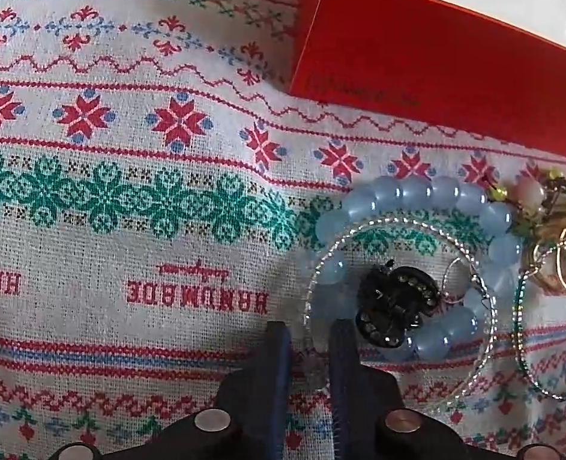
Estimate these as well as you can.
**Question:** What distance separates the point at [230, 245] from the point at [254, 253], in centimetres? Format: JSON
**Answer:** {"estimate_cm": 0.7}

**Question:** How far would I have to move to get from the point at [346, 295] to the point at [394, 347] in a straight line, in centimetres? Format: JSON
**Answer:** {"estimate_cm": 2.2}

**Question:** Find the distance between the point at [548, 259] and the camera. [centimetres] Format: JSON
**Answer:** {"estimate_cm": 14.6}

**Question:** From this vantage point, how far off is the point at [346, 295], in centimetres? Format: JSON
**Answer:** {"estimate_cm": 13.1}

**Question:** Find the real distance, not the image one, between the point at [247, 92] and the point at [548, 259]. [centimetres] Format: JSON
**Answer:** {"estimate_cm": 12.7}

